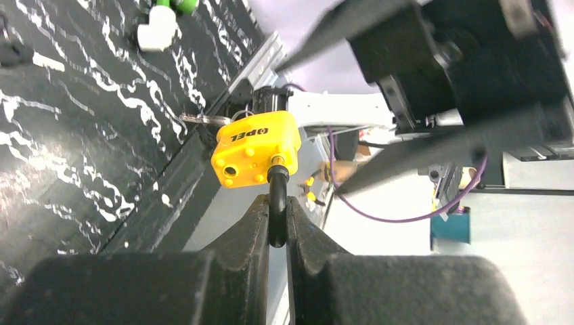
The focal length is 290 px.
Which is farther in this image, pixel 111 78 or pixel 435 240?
pixel 435 240

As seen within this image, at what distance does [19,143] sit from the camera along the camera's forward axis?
32.5 centimetres

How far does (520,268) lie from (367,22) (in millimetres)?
2810

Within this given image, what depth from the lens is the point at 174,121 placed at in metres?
0.503

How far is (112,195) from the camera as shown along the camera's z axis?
1.353 feet

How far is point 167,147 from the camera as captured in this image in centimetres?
49.1

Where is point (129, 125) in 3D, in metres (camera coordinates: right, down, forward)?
(-0.227, -0.059, 0.435)

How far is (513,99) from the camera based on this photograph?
0.524 feet

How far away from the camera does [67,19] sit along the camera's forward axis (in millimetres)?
365

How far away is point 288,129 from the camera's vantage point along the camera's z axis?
0.514 ft

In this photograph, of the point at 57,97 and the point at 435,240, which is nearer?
the point at 57,97

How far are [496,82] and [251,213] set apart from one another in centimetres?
15.5

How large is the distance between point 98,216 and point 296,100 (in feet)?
1.171

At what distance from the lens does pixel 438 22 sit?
6.67 inches

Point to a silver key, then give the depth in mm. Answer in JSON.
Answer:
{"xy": [202, 120], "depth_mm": 547}

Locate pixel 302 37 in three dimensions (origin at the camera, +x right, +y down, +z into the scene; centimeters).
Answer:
(5.4, -32.7, 74.6)

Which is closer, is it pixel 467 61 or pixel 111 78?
pixel 467 61

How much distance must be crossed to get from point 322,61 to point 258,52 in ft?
0.584
